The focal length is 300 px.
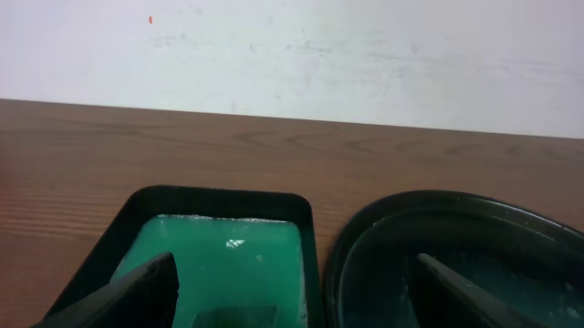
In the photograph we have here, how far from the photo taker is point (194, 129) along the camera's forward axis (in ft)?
1.734

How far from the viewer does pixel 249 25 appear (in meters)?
0.513

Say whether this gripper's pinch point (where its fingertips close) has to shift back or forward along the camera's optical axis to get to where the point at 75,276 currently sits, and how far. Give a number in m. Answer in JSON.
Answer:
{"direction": "forward", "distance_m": 0.118}

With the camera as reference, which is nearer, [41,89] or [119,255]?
[119,255]

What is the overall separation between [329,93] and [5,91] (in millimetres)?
609

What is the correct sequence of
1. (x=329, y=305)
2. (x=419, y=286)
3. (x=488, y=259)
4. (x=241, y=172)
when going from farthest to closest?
(x=241, y=172), (x=488, y=259), (x=329, y=305), (x=419, y=286)

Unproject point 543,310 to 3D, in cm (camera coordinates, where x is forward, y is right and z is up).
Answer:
(27.6, 23.3, -13.7)

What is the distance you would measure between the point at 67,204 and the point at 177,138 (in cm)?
19.0

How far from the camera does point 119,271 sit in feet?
0.859

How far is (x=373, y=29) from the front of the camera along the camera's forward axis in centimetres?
53.3

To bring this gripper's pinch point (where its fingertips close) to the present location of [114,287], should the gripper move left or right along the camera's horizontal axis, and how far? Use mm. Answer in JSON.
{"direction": "left", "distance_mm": 41}

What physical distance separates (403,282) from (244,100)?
17.20 inches

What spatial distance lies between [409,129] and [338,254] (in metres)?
0.416

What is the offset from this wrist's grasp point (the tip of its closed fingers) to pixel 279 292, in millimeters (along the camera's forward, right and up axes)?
(169, -13, -80)

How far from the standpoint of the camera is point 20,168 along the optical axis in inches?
15.19

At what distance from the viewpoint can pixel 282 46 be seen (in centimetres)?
53.7

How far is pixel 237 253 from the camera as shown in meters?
0.295

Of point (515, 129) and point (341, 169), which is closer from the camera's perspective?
point (341, 169)

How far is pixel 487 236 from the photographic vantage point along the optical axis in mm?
357

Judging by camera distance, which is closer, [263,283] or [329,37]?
[263,283]

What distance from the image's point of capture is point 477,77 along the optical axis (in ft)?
1.953

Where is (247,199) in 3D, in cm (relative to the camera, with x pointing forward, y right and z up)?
(32.7, -5.2, -3.9)

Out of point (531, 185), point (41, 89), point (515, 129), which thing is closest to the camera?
point (531, 185)

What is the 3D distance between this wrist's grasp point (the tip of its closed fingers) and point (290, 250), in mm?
218

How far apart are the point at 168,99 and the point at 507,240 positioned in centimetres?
59.2

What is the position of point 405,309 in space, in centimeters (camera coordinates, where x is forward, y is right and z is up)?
(26.4, 9.9, -13.0)

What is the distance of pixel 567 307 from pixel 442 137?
15.18 inches
